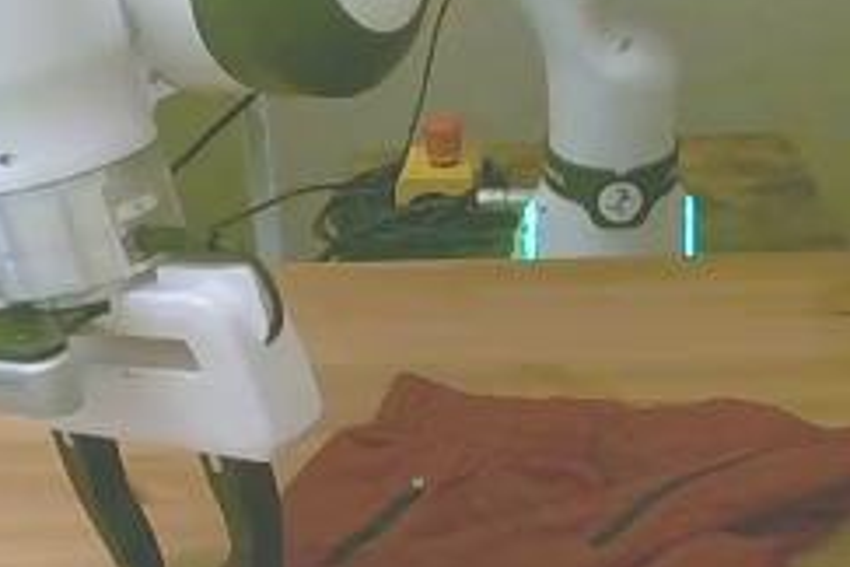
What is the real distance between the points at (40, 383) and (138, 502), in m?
0.082
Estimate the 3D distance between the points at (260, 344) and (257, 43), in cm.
11.6
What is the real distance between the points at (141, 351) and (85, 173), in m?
0.078
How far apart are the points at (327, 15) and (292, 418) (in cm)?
15.8
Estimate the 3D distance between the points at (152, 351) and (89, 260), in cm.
4.7
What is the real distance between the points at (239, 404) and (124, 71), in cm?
14.2
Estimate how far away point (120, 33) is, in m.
0.553
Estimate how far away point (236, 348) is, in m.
0.539
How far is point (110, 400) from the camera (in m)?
0.607
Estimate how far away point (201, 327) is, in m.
0.542
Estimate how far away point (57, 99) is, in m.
0.536
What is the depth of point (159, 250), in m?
0.559
